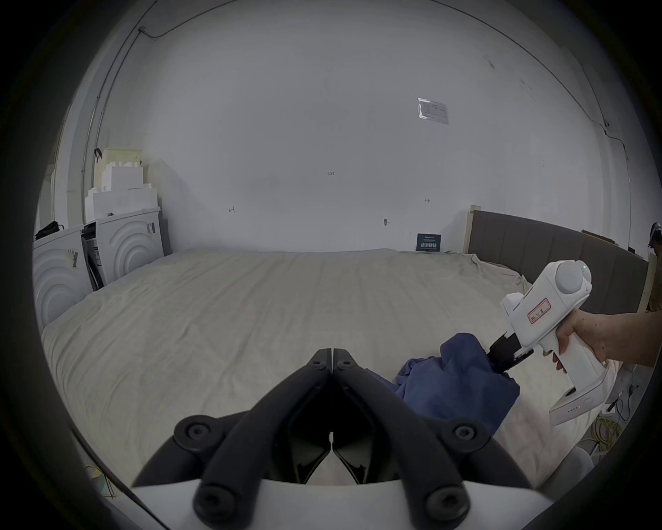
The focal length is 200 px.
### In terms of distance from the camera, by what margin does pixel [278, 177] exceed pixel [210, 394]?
32.9 inches farther.

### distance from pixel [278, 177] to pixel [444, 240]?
It comes to 45.2 inches.

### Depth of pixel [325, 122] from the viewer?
I'd estimate 37.9 inches.

